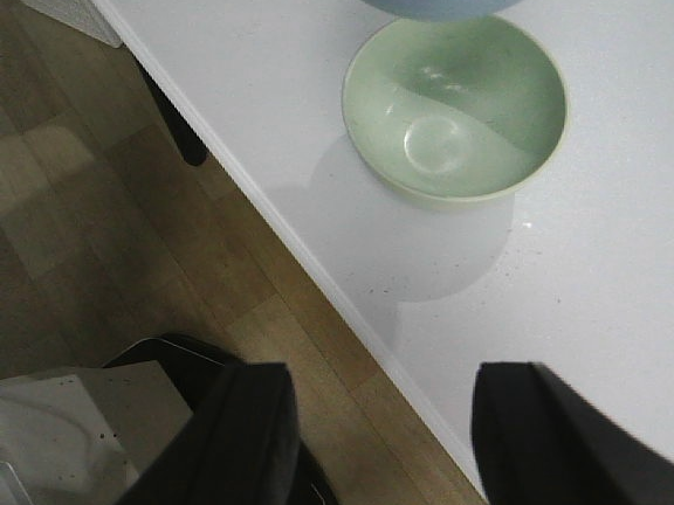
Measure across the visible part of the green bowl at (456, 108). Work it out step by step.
Actual size ≈ 13.0 cm
Edges: (343, 113), (565, 107)
Size in pixels = √((565 - 343)² + (113 - 107)²) = 222 px
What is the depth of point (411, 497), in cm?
105.0
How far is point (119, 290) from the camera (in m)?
1.18
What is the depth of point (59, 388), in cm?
66.4
